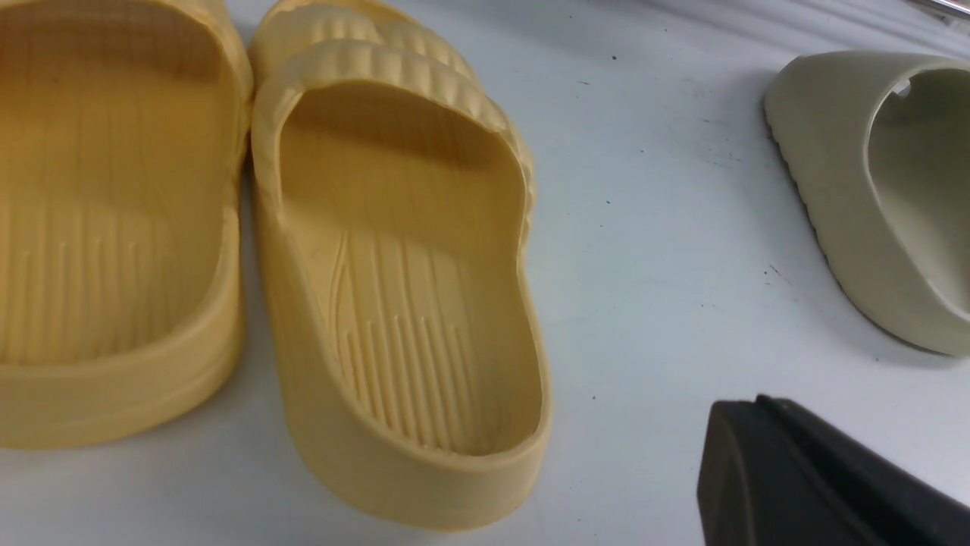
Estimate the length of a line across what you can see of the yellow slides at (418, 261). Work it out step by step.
Real span ≈ 8.9 cm
Endpoints: (262, 274), (524, 253)
Span in pixels = √((524 - 262)² + (274 - 253)²) = 263 px
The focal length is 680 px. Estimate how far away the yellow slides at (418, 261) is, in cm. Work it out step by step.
Distance = focal length × real span / span in pixels = 680 × 8.9 / 263 = 23.0 cm
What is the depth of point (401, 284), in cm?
23.6
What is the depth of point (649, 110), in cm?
40.2
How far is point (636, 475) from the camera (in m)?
0.232
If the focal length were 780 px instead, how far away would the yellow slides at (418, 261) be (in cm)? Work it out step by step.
Distance = focal length × real span / span in pixels = 780 × 8.9 / 263 = 26.4 cm
